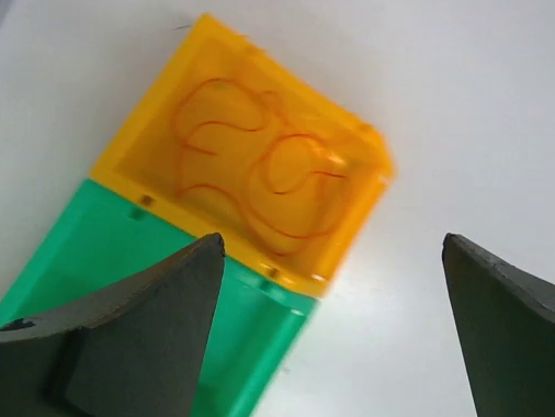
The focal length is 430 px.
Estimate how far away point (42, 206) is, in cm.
30.5
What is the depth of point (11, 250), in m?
0.301
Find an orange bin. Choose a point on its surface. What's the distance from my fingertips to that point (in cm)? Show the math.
Where the fingertips would meet: at (327, 245), depth ~ 14.9 cm
Orange bin: at (230, 148), depth ~ 33.3 cm
Ahead = object depth - fingertip depth = 33.3 - 14.9 = 18.4 cm
Right of the fingertips ~ -7.6 cm
Down from the fingertips ~ -5.4 cm
Total distance = sqrt(ahead**2 + right**2 + down**2) = sqrt(18.4**2 + (-7.6)**2 + (-5.4)**2) = 20.6 cm
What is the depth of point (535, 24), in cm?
40.4
